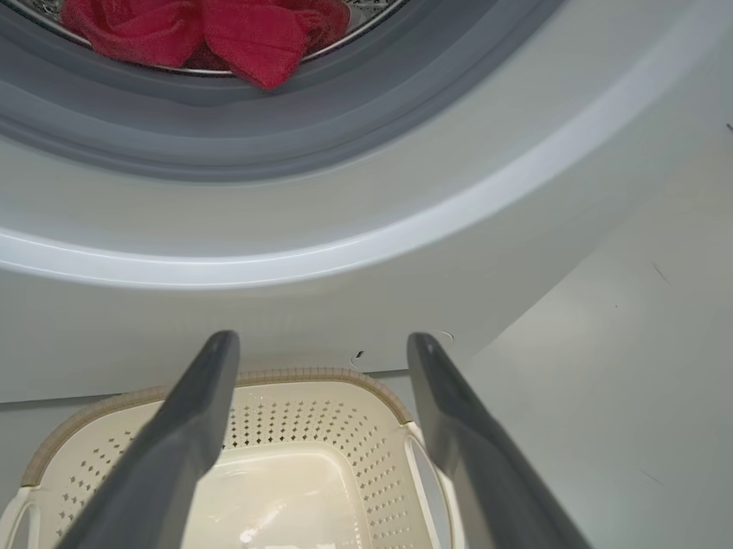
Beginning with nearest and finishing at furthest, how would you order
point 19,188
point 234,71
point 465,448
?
point 465,448 → point 19,188 → point 234,71

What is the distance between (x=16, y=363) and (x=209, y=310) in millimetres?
132

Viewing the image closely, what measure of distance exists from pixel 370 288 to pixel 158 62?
0.615 feet

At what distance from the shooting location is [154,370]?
305 millimetres

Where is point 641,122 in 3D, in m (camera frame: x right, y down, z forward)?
(0.153, -0.085, 0.249)

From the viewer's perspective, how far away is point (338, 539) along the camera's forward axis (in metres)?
0.366

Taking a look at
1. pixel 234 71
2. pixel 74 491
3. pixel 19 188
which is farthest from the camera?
pixel 74 491

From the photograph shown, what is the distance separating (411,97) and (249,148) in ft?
0.266

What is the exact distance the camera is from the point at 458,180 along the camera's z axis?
25.5 centimetres

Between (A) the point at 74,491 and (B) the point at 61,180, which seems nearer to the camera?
(B) the point at 61,180

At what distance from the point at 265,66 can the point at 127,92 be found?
7.3 centimetres

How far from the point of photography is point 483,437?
67 millimetres

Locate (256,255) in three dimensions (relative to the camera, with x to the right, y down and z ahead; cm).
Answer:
(-6.9, -1.1, 26.2)

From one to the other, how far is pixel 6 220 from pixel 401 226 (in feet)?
0.700

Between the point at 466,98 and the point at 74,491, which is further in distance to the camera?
the point at 74,491

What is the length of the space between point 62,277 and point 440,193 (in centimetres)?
21.9

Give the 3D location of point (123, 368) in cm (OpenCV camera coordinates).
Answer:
(-17.9, 7.0, 29.0)

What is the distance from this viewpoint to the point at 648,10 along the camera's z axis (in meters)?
0.197

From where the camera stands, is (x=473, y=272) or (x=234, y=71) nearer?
(x=234, y=71)

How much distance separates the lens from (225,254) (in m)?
0.253

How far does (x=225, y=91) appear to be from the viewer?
22.6 cm

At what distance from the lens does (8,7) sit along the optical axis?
0.648 ft

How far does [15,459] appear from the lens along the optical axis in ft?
1.107
